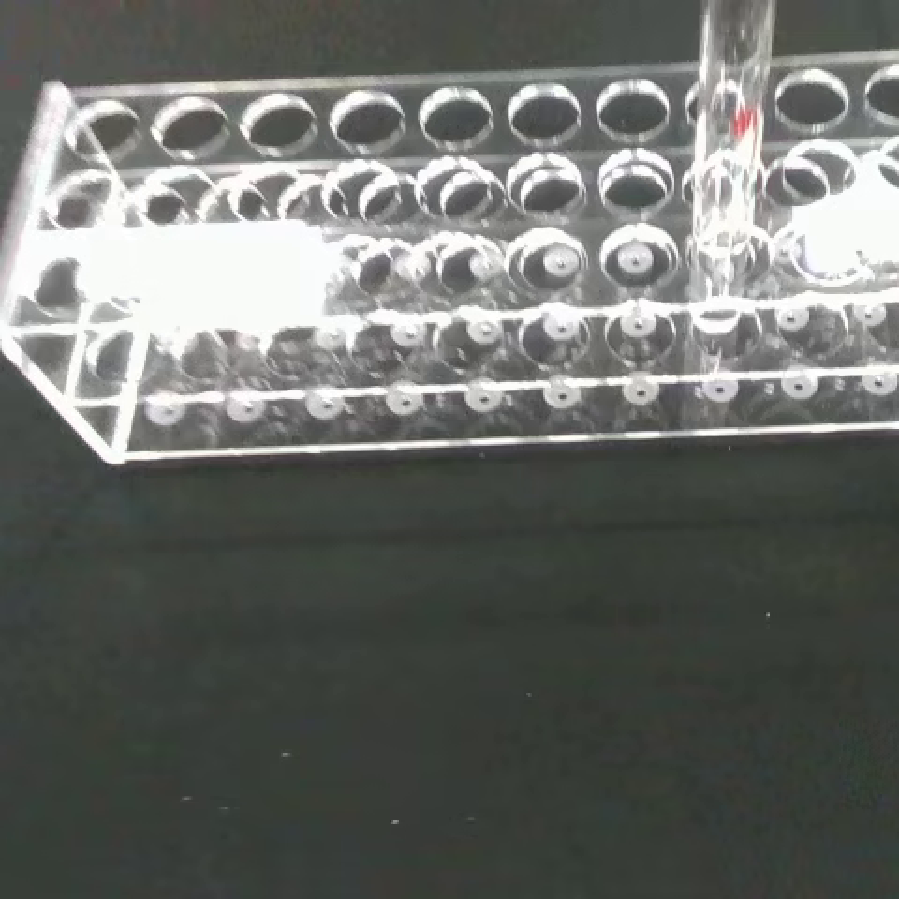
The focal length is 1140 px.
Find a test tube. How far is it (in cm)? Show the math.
Location: (729, 152)
Opposite edges: (694, 147), (760, 151)
Size in pixels = √((760 - 694)² + (151 - 147)²) = 66 px
True size ≈ 1.6 cm
Depth = focal length × true size / size in pixels = 1140 × 1.6 / 66 = 27.6 cm
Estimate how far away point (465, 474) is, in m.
0.337
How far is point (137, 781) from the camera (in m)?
0.299
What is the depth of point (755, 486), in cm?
33.2
